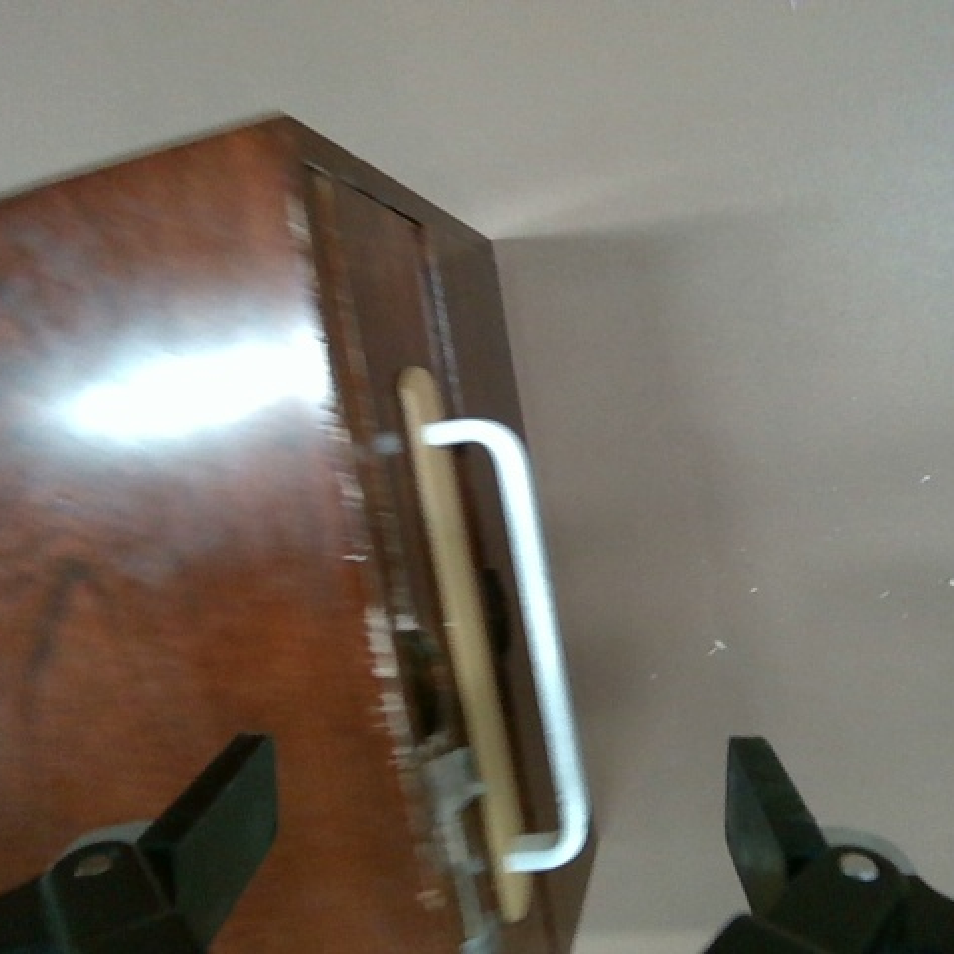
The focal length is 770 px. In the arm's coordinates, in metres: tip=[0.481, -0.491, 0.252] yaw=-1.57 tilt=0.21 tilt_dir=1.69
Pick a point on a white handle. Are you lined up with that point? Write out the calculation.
White handle: at (535, 853)
Where the gripper would land: (629, 546)
Gap right in the picture ≈ -0.016 m
Gap up in the picture ≈ -0.080 m
Picture right, in the arm's axes = (cos(yaw), sin(yaw)) = (cos(-1.57), sin(-1.57)) = (0.001, -1.000)
Picture up, in the arm's axes = (-sin(yaw), cos(yaw)) = (1.000, 0.001)
Move = gap right · picture right + gap up · picture up = -0.016 · (0.001, -1.000) + (-0.080) · (1.000, 0.001) = (-0.080, 0.016) m
Target = tip + move = (0.481, -0.491) + (-0.080, 0.016) = (0.401, -0.475) m
Length of the move = √((-0.080)² + 0.016²) = 0.082 m
Lined up (within 0.02 m)? 0.082 ≥ 0.02, so no
